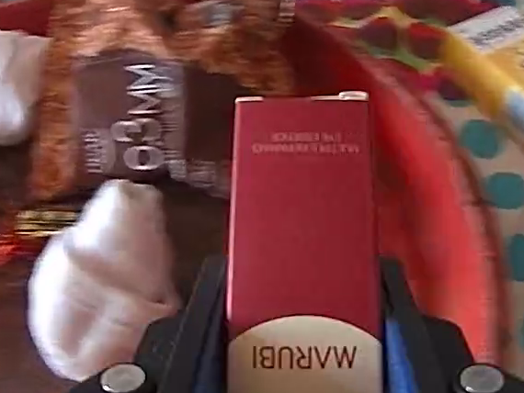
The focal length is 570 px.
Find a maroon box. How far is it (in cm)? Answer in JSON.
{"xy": [301, 218], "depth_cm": 10.3}
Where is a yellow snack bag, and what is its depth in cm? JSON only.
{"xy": [501, 56], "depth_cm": 27.6}
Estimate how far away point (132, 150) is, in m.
0.232
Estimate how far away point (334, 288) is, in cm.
9.7
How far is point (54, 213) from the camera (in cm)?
22.6
